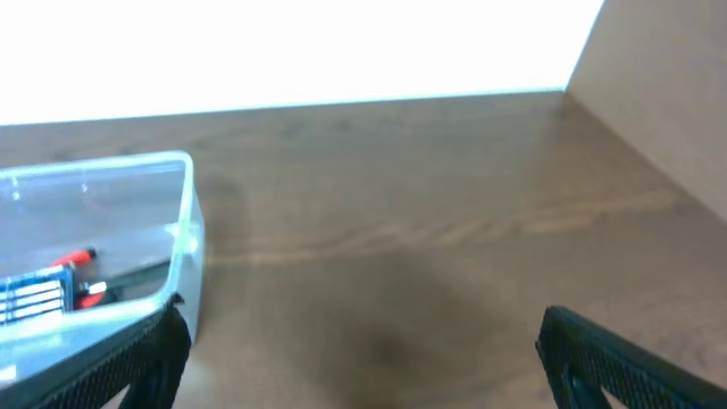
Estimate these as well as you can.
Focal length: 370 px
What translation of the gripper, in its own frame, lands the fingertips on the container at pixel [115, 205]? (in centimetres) 27.4 centimetres to the left / 10.0 centimetres down / 29.4 centimetres forward
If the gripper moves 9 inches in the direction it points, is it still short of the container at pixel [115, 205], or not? yes
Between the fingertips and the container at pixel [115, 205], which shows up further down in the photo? the fingertips
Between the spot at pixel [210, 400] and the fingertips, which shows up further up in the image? the fingertips
